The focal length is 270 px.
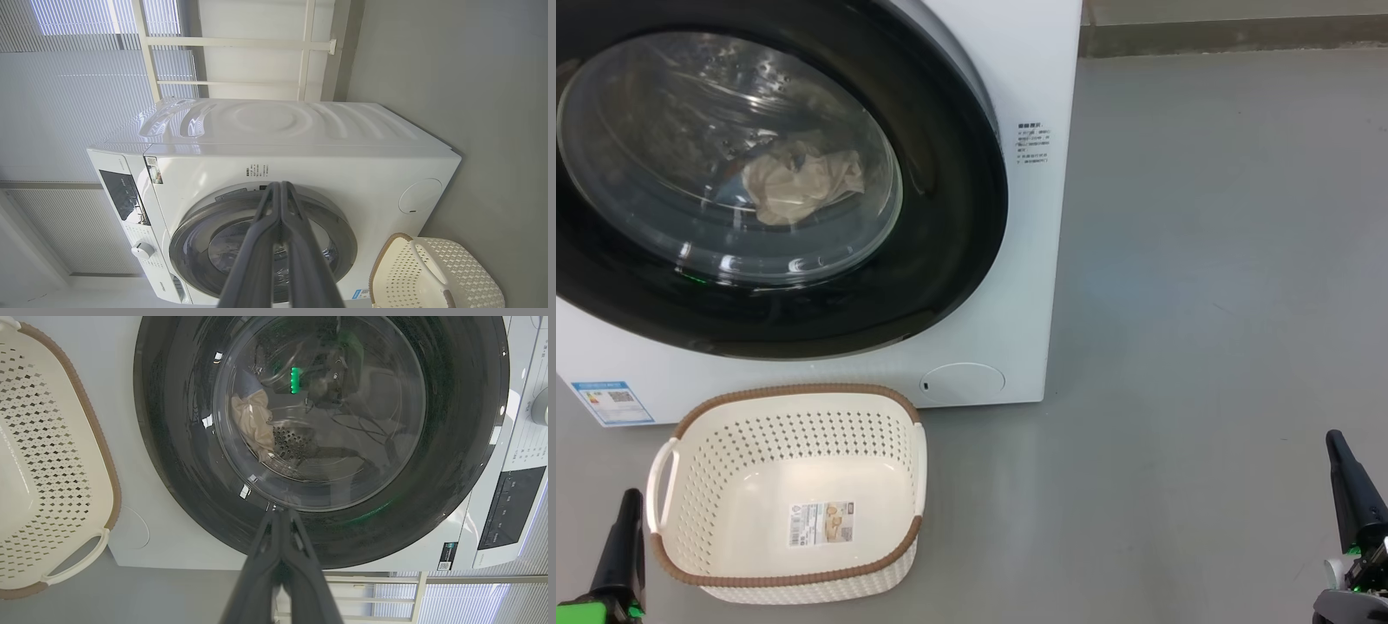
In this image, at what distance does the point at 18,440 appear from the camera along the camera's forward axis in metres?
0.41

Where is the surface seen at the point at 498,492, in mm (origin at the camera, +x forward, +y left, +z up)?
(366, -330, -34)

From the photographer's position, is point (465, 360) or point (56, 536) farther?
point (56, 536)

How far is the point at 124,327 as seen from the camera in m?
0.36

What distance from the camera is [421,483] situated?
1.170 feet

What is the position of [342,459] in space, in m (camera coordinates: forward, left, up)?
(0.420, -0.110, 0.016)

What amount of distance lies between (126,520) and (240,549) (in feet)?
0.79

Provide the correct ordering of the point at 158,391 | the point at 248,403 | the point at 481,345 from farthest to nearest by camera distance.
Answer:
the point at 248,403 > the point at 158,391 > the point at 481,345

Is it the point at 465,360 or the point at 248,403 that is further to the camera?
the point at 248,403

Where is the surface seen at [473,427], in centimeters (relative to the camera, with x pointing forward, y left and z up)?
(30.3, -24.1, 5.2)

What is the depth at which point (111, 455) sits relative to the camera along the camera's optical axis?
45.5 cm

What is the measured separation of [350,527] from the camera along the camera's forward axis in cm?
40.0

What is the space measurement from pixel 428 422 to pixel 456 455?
56mm

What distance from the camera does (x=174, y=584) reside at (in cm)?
83.8

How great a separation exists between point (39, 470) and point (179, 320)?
1.110 ft

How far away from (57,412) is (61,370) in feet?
0.22

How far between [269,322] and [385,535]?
34.3 centimetres

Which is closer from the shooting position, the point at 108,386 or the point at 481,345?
the point at 481,345

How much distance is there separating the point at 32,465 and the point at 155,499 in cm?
19.0

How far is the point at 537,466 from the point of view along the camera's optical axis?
350mm

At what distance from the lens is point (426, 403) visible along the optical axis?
0.33 meters

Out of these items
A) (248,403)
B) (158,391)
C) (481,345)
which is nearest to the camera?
(481,345)

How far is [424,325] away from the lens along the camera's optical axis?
297mm
